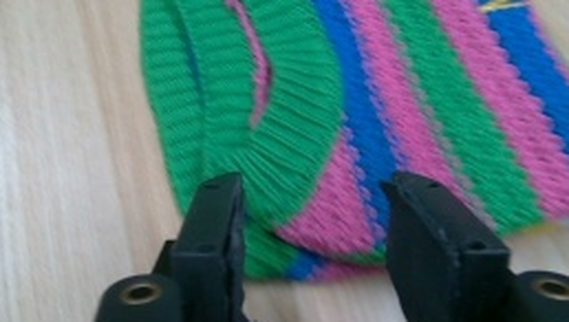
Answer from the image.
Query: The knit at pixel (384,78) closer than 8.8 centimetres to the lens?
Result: No
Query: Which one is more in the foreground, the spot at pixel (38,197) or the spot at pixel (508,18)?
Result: spot at pixel (38,197)
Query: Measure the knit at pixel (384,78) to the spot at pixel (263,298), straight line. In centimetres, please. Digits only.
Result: 8.6
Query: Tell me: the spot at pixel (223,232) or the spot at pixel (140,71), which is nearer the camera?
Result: spot at pixel (223,232)
